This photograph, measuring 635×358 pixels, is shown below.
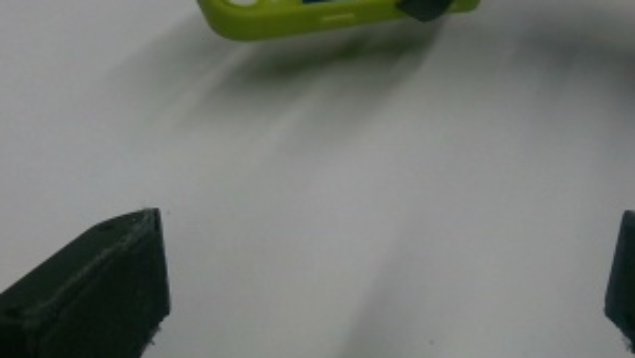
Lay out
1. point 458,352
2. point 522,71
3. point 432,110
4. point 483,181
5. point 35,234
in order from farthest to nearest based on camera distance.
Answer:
point 522,71
point 432,110
point 483,181
point 35,234
point 458,352

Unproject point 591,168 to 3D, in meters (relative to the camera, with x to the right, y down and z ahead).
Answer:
(0.154, -0.006, 0.252)

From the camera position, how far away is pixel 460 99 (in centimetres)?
27.9

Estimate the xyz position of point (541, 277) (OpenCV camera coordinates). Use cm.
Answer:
(10.3, 4.5, 20.5)

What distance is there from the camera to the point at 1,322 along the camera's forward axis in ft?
0.186

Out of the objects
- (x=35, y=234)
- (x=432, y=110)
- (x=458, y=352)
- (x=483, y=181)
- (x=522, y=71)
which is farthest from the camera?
(x=522, y=71)

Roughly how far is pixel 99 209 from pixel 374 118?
146mm

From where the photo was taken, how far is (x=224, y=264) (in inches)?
7.79

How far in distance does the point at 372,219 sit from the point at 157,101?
0.434ft

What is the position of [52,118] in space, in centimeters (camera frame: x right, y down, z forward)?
(-13.3, -3.0, 24.4)

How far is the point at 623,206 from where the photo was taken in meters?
0.237

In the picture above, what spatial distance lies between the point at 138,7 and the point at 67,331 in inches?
11.50

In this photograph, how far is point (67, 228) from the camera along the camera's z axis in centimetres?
20.4

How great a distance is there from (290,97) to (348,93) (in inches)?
1.34

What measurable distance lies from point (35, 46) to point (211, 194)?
0.495 feet

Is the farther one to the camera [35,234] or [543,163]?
[543,163]

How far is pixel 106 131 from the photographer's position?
241 millimetres

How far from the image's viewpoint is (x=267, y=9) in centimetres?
20.5

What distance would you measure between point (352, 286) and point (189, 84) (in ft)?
0.489

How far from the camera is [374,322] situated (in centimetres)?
18.6

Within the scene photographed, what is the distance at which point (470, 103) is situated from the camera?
0.908 ft

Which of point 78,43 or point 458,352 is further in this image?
point 78,43
